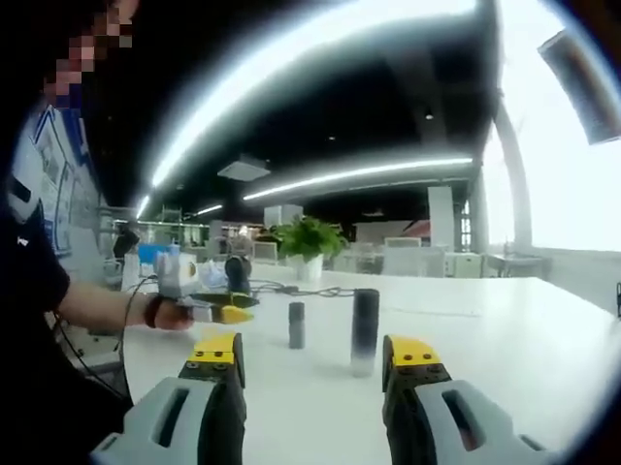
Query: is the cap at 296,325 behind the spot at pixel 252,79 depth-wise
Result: No.
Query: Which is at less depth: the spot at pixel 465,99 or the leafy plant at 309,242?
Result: The leafy plant at 309,242.
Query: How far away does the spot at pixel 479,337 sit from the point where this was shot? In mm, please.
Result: 267 mm.
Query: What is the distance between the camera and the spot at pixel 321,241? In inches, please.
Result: 37.5 in.
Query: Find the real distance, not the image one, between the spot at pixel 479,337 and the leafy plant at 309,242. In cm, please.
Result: 78.3 cm.
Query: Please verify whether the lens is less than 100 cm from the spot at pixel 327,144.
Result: No.
